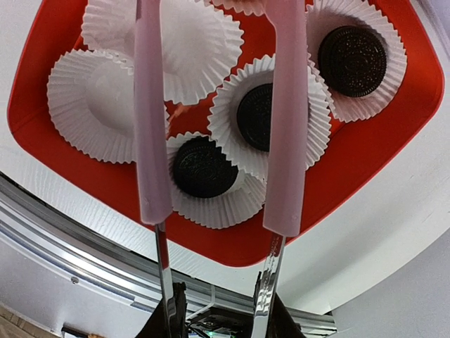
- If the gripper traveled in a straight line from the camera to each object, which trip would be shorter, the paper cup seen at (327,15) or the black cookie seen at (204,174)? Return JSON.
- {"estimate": "the paper cup"}
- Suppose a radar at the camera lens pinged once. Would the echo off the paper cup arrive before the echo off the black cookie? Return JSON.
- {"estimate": "yes"}
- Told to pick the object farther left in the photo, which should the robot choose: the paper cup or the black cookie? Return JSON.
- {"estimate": "the black cookie"}
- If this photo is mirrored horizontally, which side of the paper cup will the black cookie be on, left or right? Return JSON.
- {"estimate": "right"}
